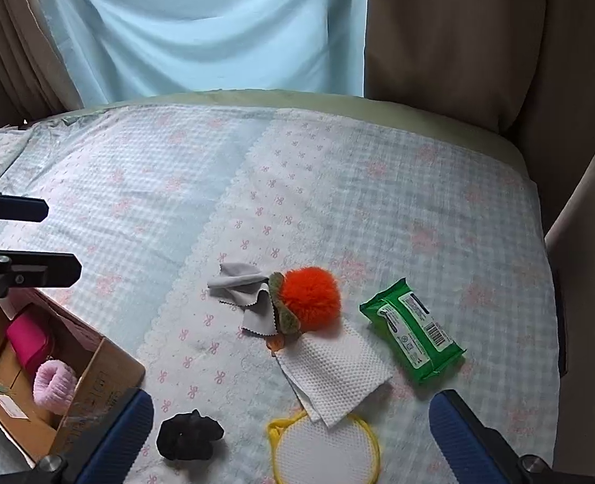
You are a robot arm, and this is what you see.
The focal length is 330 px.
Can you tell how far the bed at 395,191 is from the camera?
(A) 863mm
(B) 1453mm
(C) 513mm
(C) 513mm
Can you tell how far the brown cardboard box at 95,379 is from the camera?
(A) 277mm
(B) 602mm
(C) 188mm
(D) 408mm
(A) 277mm
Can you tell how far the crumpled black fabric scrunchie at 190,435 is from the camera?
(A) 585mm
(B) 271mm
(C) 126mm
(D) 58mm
(B) 271mm
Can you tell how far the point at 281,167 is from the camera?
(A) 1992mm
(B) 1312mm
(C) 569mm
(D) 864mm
(C) 569mm
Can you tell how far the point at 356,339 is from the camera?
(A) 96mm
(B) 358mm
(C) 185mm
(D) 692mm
(B) 358mm
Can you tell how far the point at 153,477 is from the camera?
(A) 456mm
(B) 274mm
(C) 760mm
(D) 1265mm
(B) 274mm
